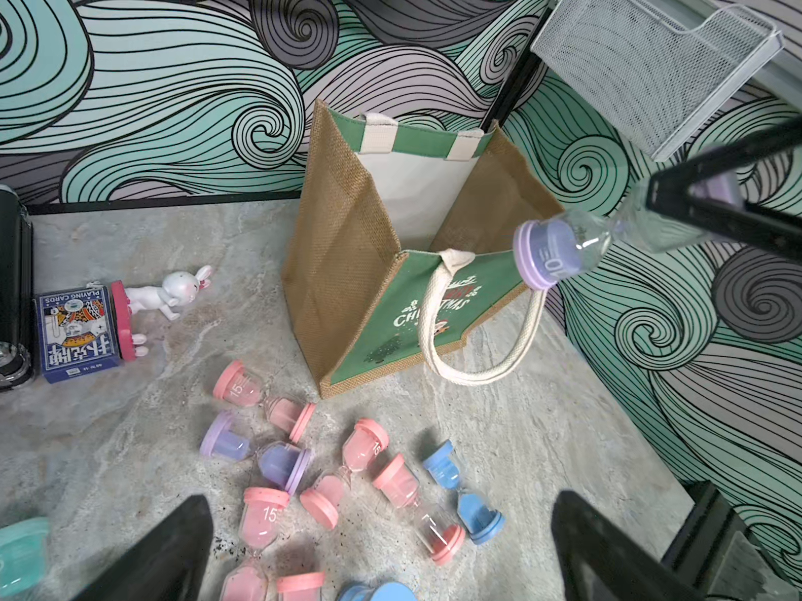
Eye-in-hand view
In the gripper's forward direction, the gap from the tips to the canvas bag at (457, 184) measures 416 mm.
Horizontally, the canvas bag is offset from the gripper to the right.
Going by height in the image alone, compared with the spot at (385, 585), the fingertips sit higher.
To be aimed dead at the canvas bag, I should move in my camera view up.
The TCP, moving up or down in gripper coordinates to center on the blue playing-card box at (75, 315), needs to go 77 mm down.
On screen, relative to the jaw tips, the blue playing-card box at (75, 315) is higher.
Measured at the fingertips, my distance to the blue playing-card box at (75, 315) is 414 mm.
